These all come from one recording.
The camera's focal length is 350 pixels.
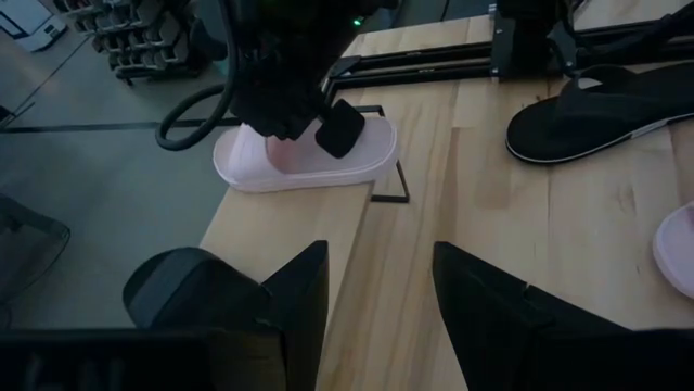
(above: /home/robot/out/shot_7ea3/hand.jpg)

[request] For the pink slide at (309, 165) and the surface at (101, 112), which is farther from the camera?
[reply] The surface at (101, 112).
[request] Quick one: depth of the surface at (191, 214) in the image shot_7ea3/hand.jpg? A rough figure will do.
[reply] 1959 mm.
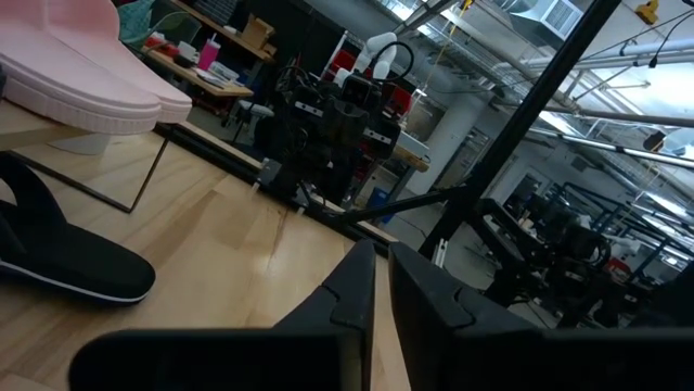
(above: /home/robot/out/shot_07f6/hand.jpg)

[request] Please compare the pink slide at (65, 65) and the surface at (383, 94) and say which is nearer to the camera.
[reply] The pink slide at (65, 65).
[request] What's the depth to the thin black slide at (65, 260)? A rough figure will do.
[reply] 288 mm.
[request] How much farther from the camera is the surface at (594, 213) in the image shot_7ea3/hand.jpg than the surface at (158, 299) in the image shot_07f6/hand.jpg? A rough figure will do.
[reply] 88 mm.
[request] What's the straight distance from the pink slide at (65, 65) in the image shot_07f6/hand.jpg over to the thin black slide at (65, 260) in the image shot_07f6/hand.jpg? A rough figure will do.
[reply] 156 mm.
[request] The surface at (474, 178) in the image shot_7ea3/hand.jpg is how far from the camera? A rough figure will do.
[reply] 514 mm.
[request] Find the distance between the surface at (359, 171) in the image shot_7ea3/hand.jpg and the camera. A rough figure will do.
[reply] 364 mm.
